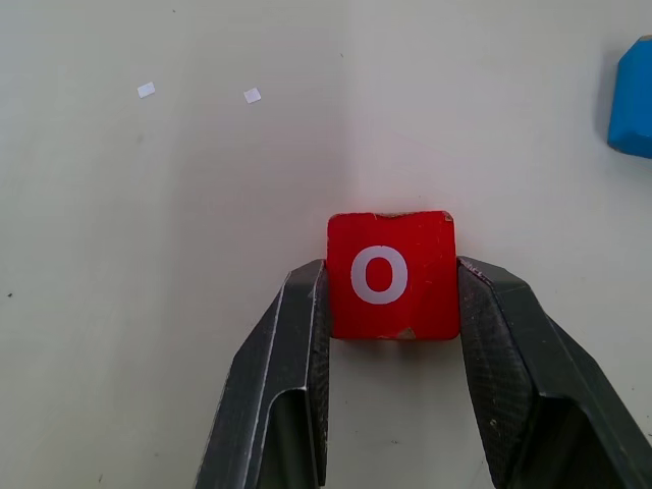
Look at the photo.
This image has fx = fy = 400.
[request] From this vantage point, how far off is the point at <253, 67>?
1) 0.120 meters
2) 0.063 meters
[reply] 1) 0.120 meters
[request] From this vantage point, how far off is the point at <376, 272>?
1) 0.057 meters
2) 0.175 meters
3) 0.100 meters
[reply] 3) 0.100 meters
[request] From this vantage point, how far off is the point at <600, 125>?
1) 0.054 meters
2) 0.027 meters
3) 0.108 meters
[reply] 3) 0.108 meters
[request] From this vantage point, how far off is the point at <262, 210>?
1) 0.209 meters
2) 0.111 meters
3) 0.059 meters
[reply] 2) 0.111 meters
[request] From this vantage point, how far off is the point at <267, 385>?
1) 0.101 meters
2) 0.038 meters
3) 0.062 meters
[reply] 3) 0.062 meters
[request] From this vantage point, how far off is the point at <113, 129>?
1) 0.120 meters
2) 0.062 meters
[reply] 1) 0.120 meters
